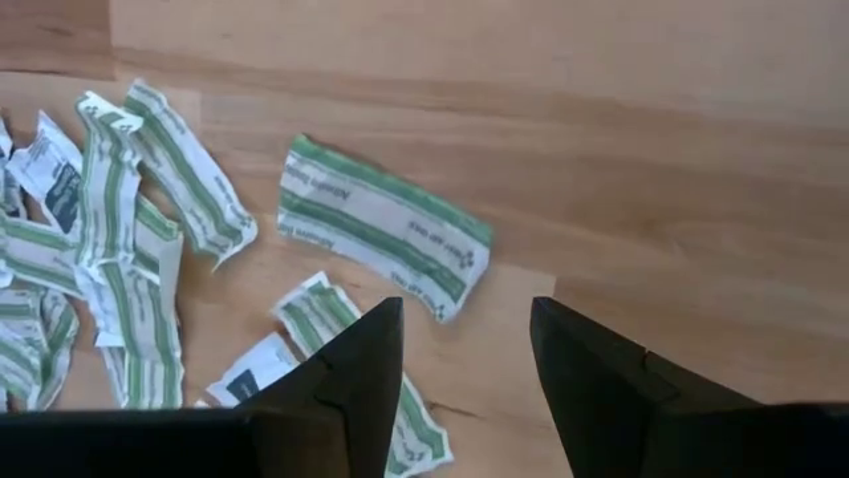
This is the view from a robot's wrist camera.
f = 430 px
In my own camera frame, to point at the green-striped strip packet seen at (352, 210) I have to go up.
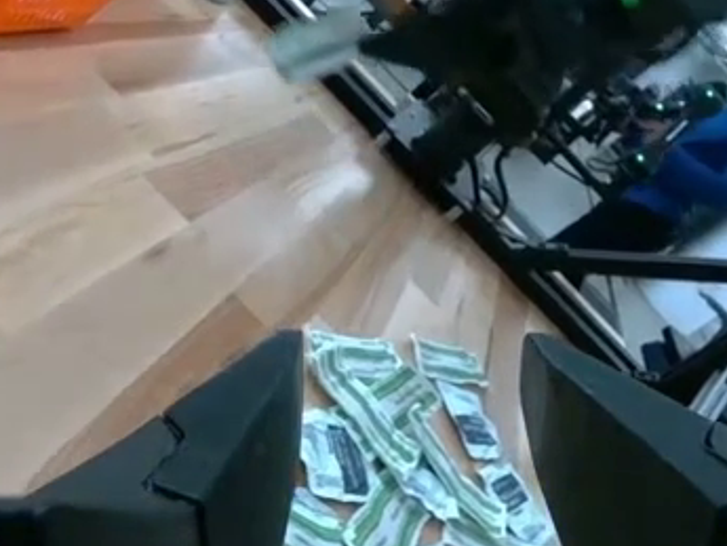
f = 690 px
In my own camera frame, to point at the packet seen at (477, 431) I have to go down.
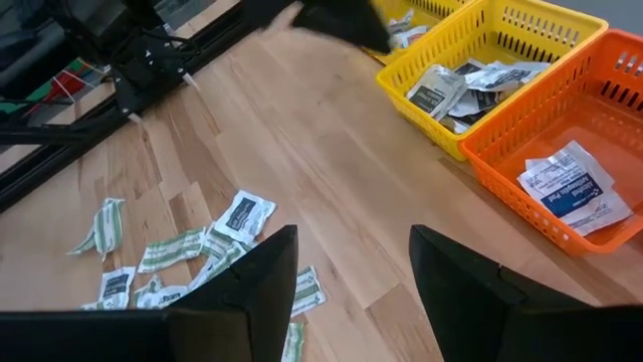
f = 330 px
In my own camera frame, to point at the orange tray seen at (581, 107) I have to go up.
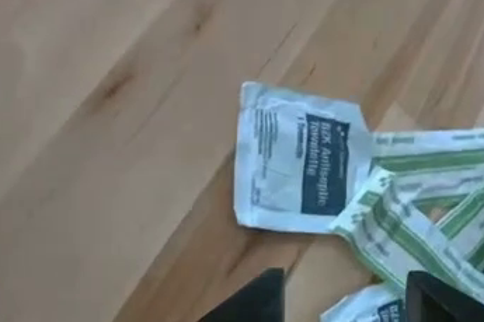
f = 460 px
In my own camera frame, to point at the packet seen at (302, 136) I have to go up.
